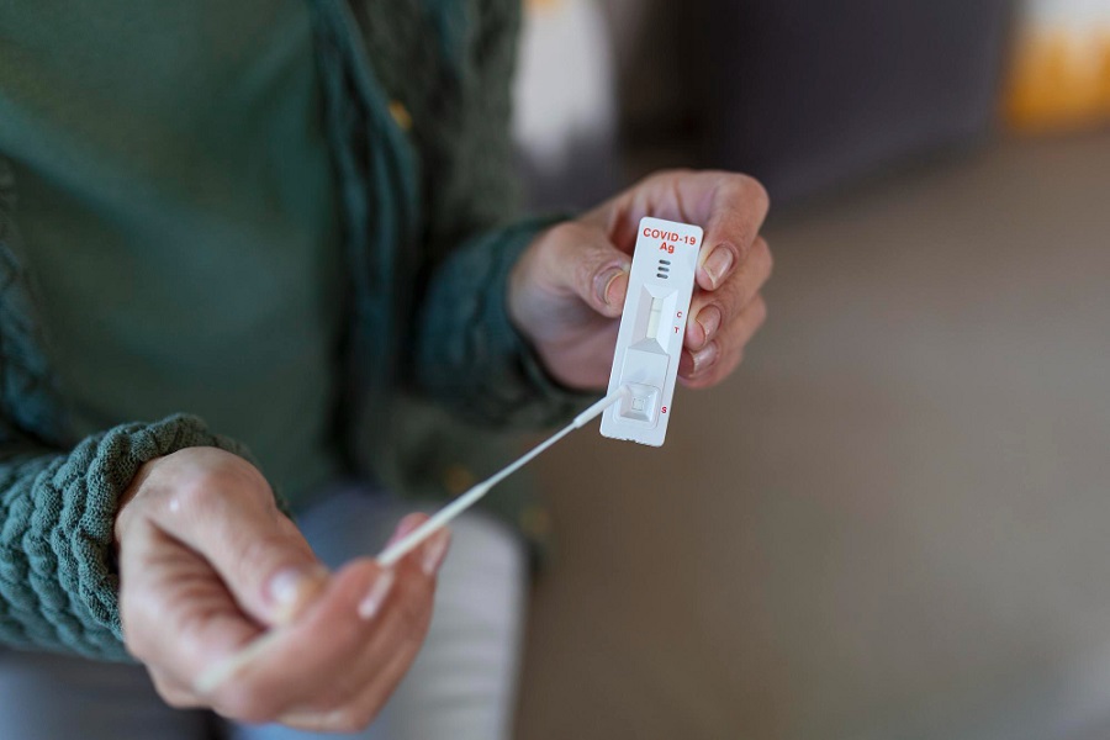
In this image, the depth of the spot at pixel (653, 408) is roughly 476 millimeters.
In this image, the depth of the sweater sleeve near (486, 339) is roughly 586 millimeters.
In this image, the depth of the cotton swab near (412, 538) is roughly 413 millimeters.
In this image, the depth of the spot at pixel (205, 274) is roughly 559 millimeters.
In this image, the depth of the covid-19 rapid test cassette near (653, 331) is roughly 478 millimeters.
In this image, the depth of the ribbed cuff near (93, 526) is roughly 440 millimeters.
